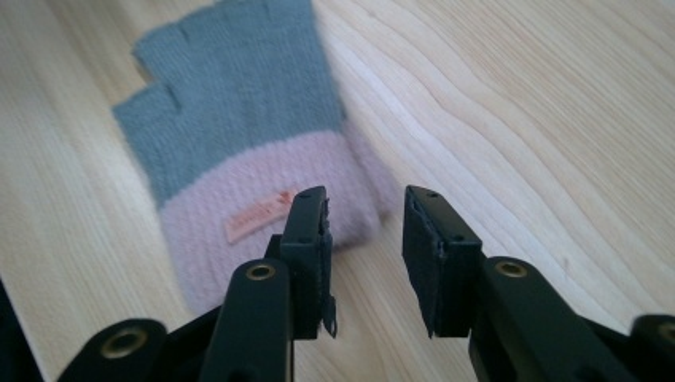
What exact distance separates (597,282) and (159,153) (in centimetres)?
21.7

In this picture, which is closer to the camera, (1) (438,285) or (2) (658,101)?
(1) (438,285)

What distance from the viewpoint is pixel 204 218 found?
0.16 metres

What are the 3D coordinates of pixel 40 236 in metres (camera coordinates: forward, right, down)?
(0.169, -0.146, 0.023)

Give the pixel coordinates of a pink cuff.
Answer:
[263,218]

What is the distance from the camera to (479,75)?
18.7cm

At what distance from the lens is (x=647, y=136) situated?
175 mm

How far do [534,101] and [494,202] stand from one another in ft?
0.20

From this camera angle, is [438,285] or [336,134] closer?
[438,285]

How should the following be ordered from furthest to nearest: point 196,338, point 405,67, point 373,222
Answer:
point 405,67 → point 373,222 → point 196,338

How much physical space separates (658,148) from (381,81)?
0.14m

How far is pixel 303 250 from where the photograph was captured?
7.4 centimetres

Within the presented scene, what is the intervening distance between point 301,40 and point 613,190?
0.18 metres

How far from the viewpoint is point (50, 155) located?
0.595ft

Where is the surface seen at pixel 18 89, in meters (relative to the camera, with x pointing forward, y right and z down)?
(0.193, -0.179, -0.057)

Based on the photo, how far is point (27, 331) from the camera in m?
0.16

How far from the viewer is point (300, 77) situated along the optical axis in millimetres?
182

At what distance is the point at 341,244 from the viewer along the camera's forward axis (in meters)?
0.16
